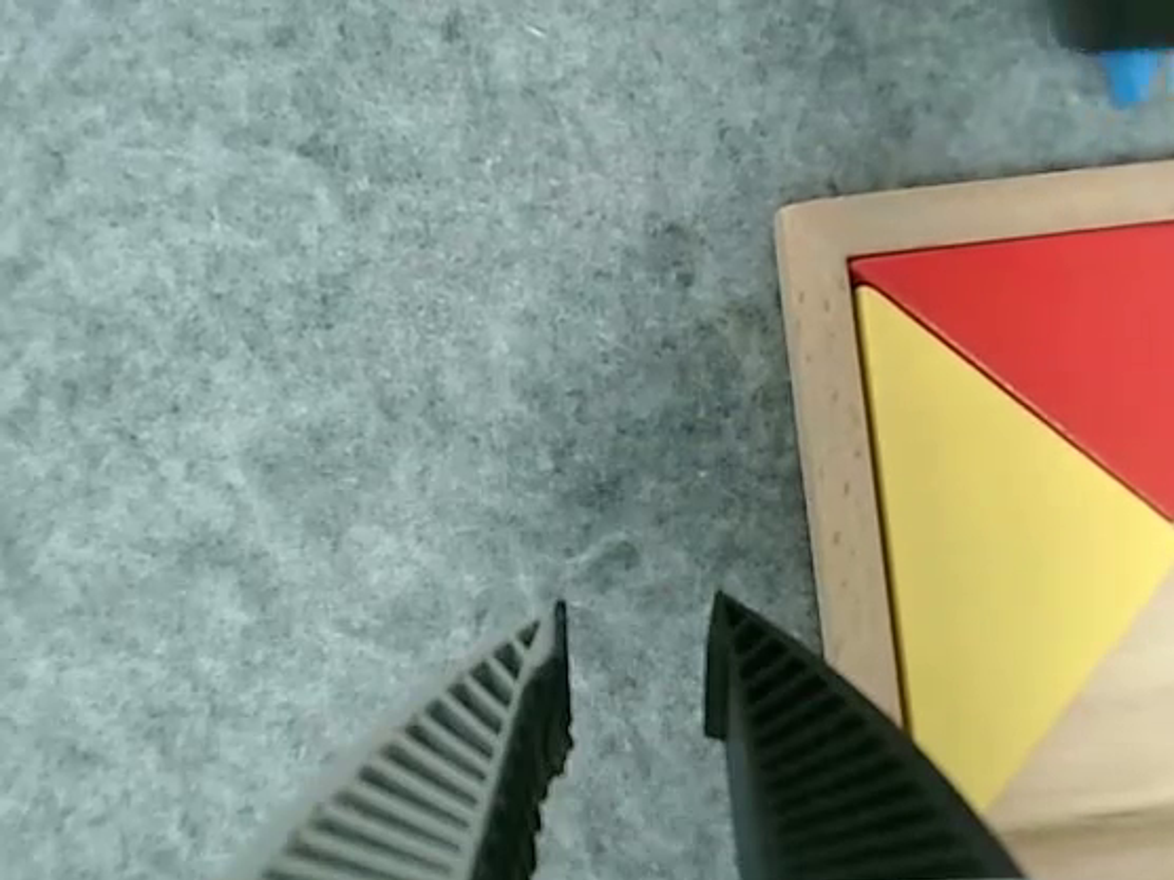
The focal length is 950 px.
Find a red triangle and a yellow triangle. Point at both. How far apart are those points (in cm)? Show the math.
Red triangle: pixel (1120, 319), depth ≈ 15.7 cm
Yellow triangle: pixel (993, 549), depth ≈ 15.5 cm
Gap in the image plane ≈ 4.3 cm
Depth gap = 15.7 − 15.5 = 0.2 cm
Total distance = √(gap in the image plane² + depth gap²) = √(4.3² + 0.2²) = 4.3 cm
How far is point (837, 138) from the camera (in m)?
0.164
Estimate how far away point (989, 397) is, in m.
0.156
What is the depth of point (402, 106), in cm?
16.1
